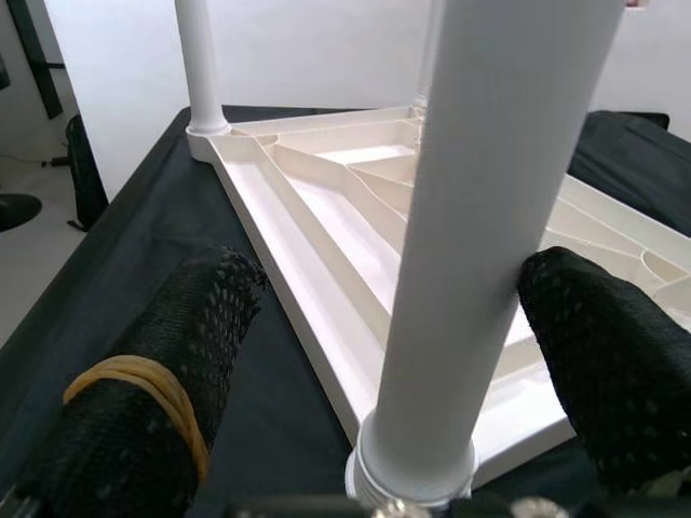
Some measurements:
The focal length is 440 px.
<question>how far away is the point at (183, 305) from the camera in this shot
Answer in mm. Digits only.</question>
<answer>71</answer>
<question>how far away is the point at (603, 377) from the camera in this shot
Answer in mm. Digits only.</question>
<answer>71</answer>
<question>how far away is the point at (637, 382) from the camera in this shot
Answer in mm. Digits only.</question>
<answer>64</answer>
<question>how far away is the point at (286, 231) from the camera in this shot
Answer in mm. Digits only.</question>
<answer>392</answer>
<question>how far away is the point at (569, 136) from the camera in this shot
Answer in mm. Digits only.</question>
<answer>86</answer>
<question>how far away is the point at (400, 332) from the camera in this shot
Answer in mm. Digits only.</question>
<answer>116</answer>
